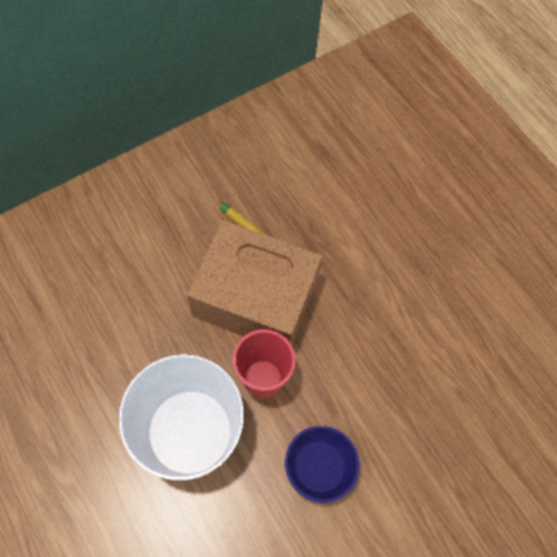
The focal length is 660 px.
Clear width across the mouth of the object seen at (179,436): 0.123 metres
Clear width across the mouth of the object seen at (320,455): 0.075 metres
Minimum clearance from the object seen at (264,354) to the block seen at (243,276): 0.008 metres
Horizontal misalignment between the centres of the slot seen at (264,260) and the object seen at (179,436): 0.204 metres
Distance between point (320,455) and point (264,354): 0.130 metres
